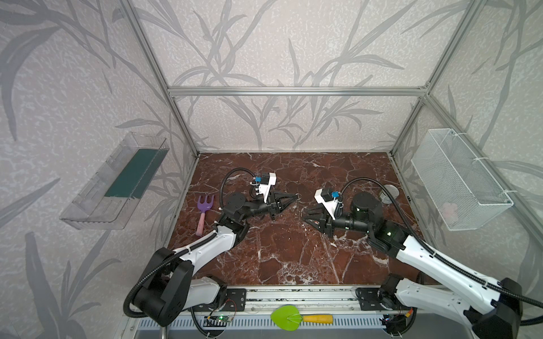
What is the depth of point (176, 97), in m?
0.995
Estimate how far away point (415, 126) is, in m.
1.098
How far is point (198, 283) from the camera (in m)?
0.561
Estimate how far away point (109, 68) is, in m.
0.675
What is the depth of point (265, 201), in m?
0.652
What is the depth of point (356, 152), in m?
1.244
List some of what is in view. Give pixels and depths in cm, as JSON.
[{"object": "purple pink toy rake", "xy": [203, 207], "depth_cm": 99.0}]
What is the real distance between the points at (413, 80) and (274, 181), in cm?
82.1
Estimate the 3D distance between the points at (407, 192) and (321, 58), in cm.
79.2
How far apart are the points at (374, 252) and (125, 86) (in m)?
1.147
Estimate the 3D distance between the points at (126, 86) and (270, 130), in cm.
64.6
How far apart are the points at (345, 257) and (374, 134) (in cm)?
71.7
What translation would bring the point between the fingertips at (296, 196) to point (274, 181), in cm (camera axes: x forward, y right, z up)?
-5.4, -7.0, 5.4
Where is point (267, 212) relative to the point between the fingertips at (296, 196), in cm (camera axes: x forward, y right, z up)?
-2.3, -9.6, -4.7
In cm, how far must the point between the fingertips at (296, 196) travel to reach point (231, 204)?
21.5
